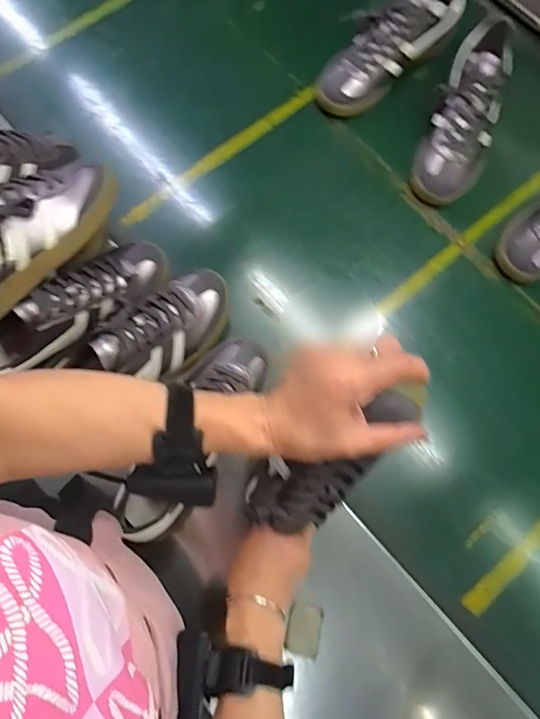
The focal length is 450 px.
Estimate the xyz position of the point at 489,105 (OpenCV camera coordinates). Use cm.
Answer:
(32.1, -37.1, 67.5)

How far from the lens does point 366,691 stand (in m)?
0.552

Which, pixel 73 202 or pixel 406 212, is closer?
pixel 73 202

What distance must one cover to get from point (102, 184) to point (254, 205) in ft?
0.858

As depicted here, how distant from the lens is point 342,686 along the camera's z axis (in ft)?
1.854

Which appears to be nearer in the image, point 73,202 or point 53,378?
point 53,378

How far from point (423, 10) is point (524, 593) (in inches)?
33.11

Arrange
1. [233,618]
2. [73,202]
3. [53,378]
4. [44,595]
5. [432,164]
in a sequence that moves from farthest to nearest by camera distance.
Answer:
[432,164]
[73,202]
[233,618]
[53,378]
[44,595]

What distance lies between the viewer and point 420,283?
2.252 ft

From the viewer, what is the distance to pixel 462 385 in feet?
2.296

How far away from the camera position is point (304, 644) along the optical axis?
0.513 meters

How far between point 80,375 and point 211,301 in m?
0.277

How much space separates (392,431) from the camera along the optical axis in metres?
0.337

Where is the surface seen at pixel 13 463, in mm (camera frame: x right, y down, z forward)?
(-173, 71, 302)

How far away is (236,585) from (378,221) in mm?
571

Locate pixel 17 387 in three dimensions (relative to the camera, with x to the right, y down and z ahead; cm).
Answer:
(-16.8, 1.9, 29.9)

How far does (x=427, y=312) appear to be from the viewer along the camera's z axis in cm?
71.0

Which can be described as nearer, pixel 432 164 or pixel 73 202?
pixel 73 202

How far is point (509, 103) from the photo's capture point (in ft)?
2.802

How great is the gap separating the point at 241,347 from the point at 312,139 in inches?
15.14

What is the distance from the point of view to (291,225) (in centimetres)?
74.3

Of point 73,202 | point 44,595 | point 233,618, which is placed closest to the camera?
point 44,595

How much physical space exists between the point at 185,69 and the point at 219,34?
84 mm
